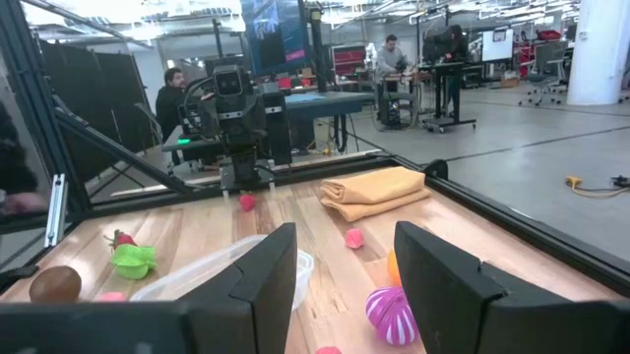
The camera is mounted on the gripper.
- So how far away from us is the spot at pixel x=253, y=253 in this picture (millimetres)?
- It's 80 mm away.
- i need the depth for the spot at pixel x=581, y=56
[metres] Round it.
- 4.45 m or so.
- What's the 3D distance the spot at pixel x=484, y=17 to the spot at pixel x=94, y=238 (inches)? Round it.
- Roughly 213 in.
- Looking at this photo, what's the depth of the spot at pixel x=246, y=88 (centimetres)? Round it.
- Maybe 58 cm.
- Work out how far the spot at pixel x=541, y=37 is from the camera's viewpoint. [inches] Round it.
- Estimated at 184 in.
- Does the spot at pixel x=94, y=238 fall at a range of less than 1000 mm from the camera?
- yes
